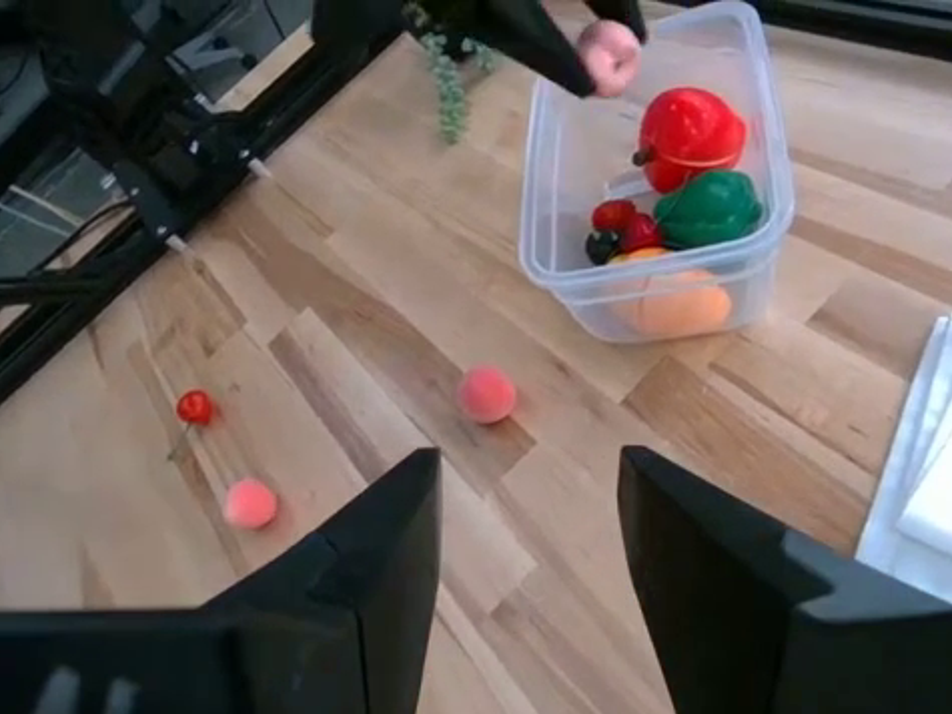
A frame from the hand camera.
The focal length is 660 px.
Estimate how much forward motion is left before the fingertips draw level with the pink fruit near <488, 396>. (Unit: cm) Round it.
24 cm
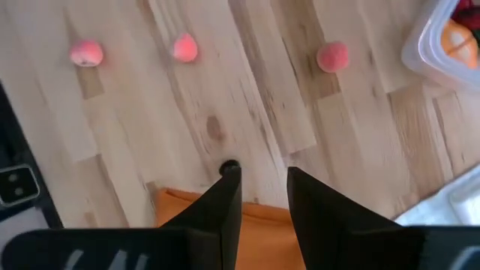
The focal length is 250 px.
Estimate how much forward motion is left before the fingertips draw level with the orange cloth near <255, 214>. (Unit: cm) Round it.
15 cm
